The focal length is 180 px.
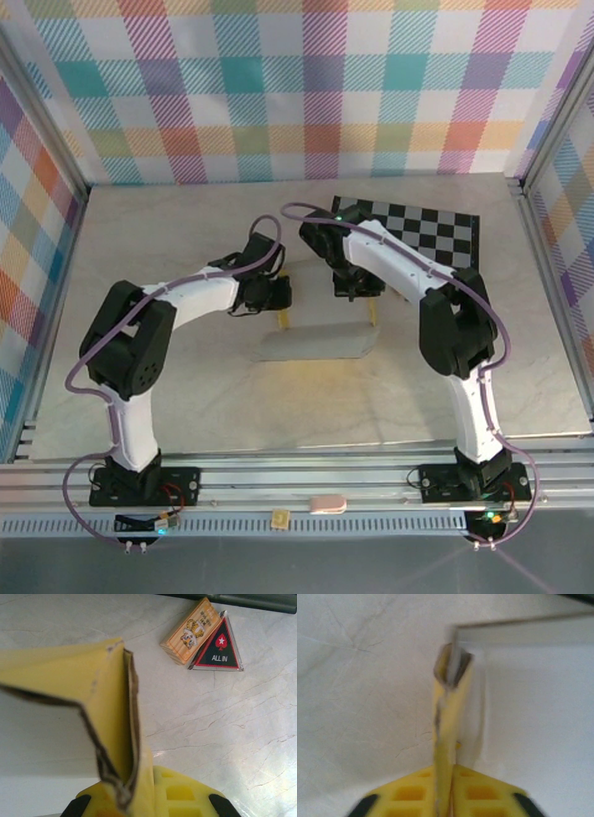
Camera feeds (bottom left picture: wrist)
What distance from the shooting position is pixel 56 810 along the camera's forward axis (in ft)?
0.562

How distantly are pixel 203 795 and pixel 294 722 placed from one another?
293 millimetres

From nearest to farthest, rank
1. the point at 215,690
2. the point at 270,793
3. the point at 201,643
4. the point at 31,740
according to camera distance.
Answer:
1. the point at 31,740
2. the point at 201,643
3. the point at 215,690
4. the point at 270,793

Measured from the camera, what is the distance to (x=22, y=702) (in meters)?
0.139

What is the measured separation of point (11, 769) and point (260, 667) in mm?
285

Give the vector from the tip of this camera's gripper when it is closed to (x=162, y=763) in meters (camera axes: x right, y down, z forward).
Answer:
(0.016, 0.029, 0.111)

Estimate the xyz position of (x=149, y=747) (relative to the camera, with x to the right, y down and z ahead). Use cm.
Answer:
(0.4, 4.4, 19.4)

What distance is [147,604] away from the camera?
0.165 m

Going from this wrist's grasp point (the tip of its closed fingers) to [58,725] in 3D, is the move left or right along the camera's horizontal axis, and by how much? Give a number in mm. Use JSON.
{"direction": "left", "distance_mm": 74}

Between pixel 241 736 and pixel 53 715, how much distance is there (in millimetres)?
223

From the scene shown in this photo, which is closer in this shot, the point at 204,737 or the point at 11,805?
the point at 11,805

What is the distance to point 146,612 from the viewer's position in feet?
0.543

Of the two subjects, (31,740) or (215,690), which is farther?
(215,690)

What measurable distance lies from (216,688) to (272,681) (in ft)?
0.301

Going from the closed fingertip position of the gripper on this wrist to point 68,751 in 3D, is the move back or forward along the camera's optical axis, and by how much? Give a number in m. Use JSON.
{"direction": "forward", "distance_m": 0.069}

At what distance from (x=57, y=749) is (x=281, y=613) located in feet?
0.962

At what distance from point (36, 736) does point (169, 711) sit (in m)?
0.125

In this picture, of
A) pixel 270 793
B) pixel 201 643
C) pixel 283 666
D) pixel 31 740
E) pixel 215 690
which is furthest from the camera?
pixel 270 793

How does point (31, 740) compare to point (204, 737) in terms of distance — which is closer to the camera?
point (31, 740)

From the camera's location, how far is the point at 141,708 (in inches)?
7.17

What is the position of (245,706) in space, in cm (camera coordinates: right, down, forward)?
(12.6, 0.0, 23.1)

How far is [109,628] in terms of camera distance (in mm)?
157

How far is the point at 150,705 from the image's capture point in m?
0.185

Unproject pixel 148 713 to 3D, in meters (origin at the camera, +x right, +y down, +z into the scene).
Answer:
(0.002, 0.007, 0.186)

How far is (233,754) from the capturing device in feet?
0.788

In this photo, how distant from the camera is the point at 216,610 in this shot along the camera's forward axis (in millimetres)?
174

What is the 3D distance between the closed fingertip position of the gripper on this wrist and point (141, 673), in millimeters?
106
